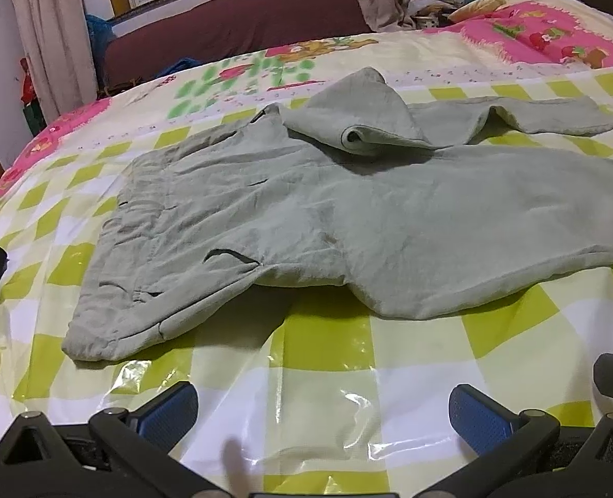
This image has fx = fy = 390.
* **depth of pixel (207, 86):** 33.8 in
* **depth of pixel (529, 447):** 2.6 in
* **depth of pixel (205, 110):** 25.5 in
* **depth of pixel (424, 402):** 6.0 in
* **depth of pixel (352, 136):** 12.6 in
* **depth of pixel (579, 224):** 9.2 in
